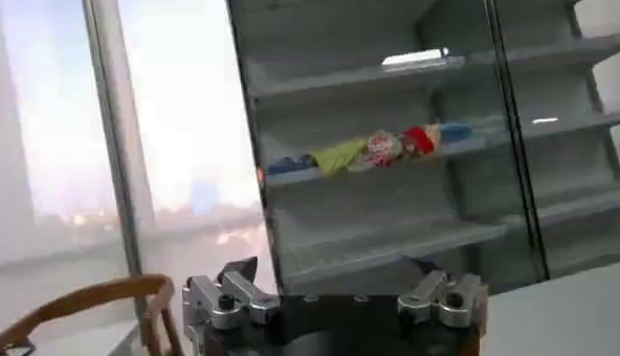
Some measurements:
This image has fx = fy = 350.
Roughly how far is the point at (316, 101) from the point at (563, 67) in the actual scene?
I'd say 133.0 cm.
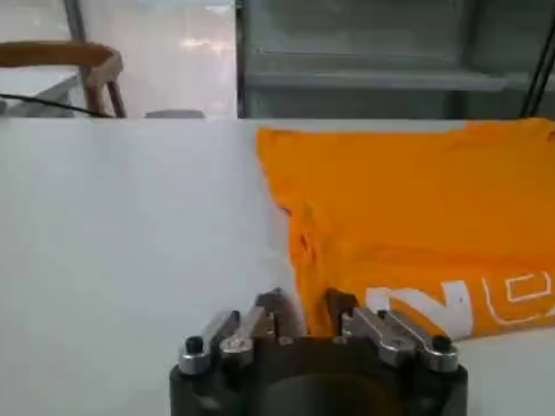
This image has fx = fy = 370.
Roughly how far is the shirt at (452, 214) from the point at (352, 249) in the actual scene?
I'd say 11.8 cm.
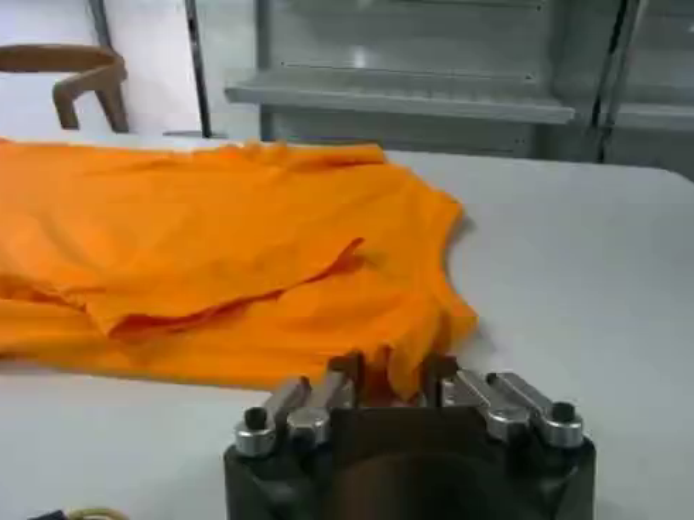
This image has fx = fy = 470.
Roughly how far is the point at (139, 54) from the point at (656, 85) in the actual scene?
I'd say 178.1 cm.
